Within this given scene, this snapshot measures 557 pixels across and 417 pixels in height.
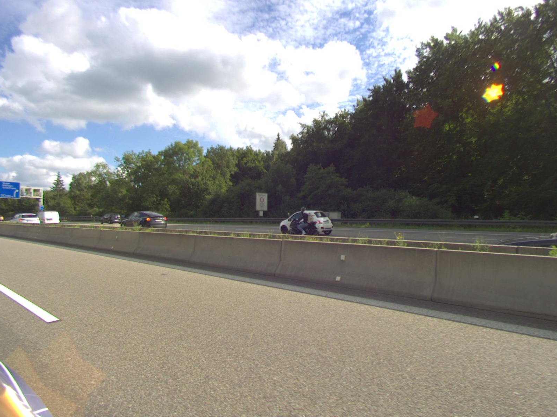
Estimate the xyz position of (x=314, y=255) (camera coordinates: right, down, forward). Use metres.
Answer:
(0.76, 0.98, 7.37)

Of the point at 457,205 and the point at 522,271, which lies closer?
the point at 522,271

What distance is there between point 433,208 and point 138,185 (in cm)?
6143

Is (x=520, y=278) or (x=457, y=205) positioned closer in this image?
(x=520, y=278)

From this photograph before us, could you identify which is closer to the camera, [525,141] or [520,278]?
[520,278]

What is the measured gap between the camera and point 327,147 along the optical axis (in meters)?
49.5

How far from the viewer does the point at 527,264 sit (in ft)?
15.8

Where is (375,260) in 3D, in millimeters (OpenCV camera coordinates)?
(1797, 933, 6361)

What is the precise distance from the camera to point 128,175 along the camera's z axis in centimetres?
7423

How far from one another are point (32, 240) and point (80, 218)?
189 ft

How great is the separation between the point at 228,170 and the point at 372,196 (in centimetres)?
4269

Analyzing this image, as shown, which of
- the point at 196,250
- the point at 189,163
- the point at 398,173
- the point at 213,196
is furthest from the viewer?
the point at 189,163

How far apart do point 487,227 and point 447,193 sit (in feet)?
47.7

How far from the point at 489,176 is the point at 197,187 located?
140ft

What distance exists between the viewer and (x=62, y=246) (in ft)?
54.8

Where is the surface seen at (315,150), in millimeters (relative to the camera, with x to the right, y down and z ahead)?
(6246, -9527, 58426)

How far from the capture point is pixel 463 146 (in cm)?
3789

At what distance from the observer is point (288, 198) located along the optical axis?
41.6m

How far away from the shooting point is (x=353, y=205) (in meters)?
36.5

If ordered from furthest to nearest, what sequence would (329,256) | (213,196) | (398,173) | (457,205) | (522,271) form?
(213,196) > (398,173) > (457,205) > (329,256) > (522,271)

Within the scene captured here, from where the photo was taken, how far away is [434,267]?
5.67 meters

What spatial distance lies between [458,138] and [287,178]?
66.2 feet

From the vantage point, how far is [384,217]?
33.8 m
